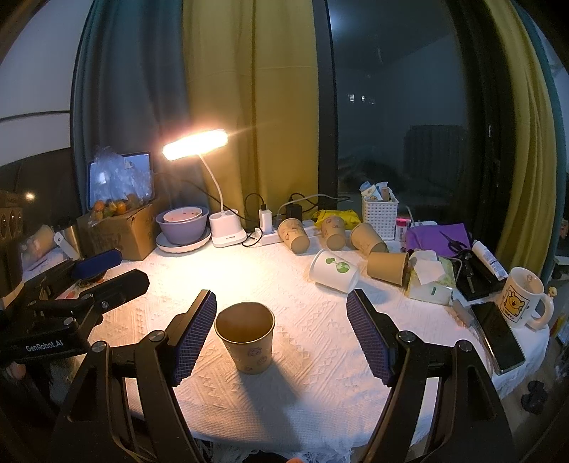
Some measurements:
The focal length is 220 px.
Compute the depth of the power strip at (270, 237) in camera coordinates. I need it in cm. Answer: 61.2
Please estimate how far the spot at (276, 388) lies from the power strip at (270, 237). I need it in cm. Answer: 42.7
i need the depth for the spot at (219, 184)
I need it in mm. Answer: 612
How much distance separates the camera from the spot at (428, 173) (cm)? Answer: 75.0
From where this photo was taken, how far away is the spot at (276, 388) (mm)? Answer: 228
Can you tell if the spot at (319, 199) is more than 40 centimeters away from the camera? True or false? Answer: True.
